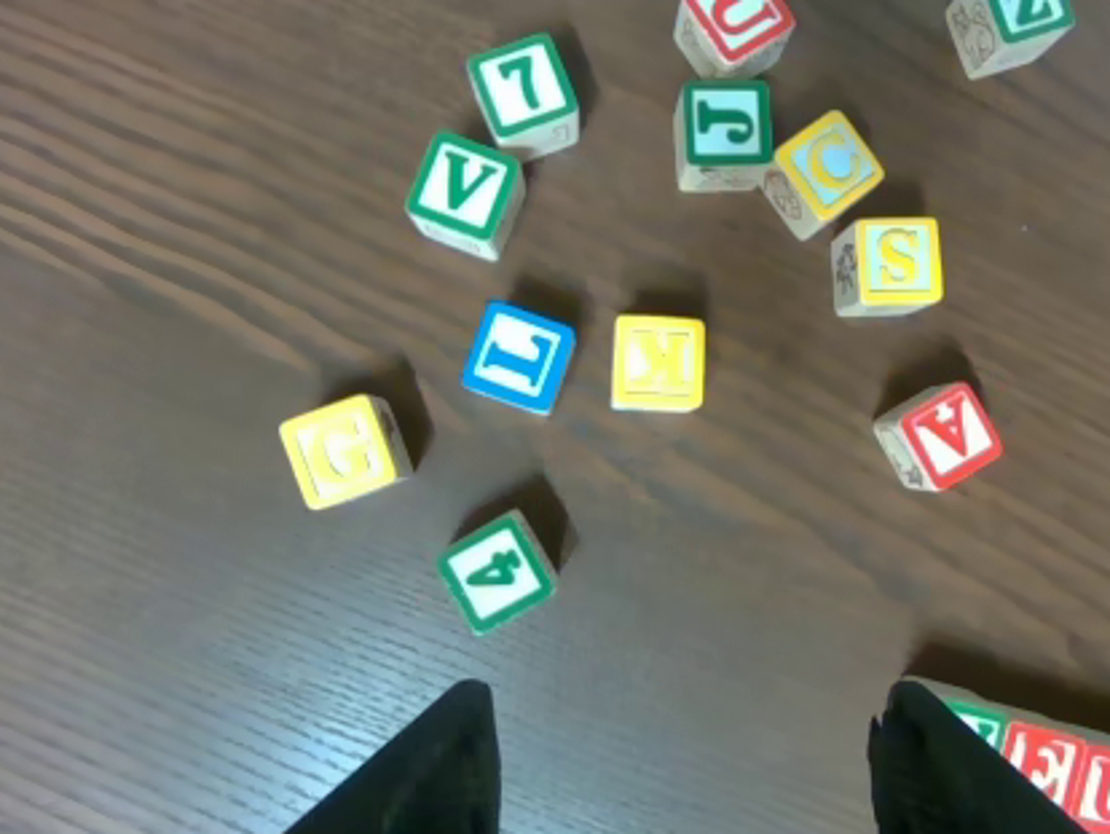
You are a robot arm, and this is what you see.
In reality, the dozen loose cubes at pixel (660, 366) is 1.2 inches wide.
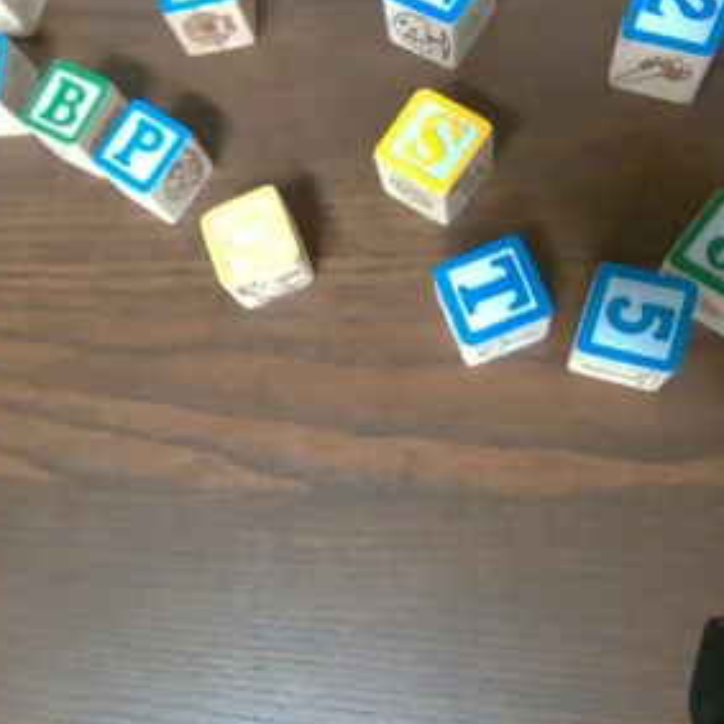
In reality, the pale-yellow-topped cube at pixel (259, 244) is 1.2 inches wide.
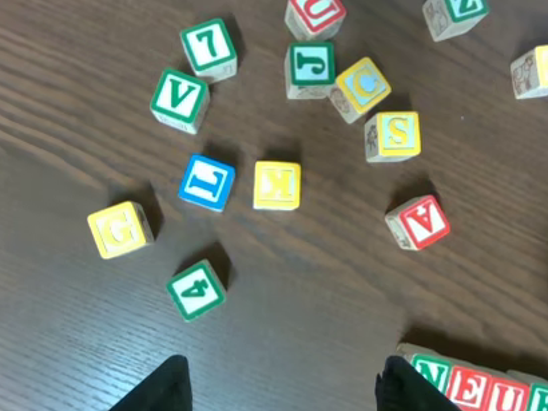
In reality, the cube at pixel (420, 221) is 1.6 inches wide.
